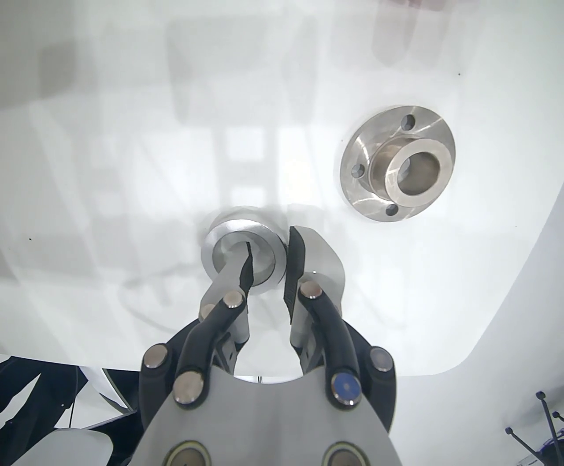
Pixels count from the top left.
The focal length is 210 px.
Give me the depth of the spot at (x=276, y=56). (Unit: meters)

0.09m

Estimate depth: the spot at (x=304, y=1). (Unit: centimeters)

9cm

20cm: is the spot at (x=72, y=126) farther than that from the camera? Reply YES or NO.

NO

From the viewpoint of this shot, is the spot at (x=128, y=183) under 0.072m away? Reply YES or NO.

NO

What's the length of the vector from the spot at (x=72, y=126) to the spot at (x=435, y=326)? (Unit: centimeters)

27cm

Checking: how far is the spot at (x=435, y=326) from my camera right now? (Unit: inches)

6in

